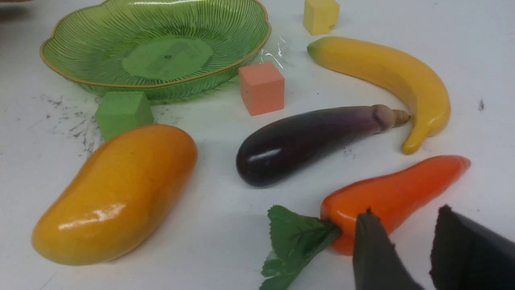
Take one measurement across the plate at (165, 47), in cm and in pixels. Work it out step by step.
Physical span ≈ 22.4 cm
Opposite edges: (40, 50), (259, 50)
Span in the image = 259 − 40 = 219 px
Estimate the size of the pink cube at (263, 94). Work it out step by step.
Physical span ≈ 4.7 cm
Opposite edges: (258, 64), (267, 112)
Span in the image = √((267 − 258)² + (112 − 64)²) = 49 px
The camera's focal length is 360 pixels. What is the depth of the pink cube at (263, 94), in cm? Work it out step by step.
Distance from the camera = focal length × physical span / span in the image = 360 × 4.7 / 49 = 34.5 cm
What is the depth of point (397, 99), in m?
0.366
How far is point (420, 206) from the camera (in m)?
0.252
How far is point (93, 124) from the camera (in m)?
0.355
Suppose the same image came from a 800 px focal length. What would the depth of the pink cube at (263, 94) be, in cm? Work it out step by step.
Distance from the camera = focal length × physical span / span in the image = 800 × 4.7 / 49 = 76.7 cm
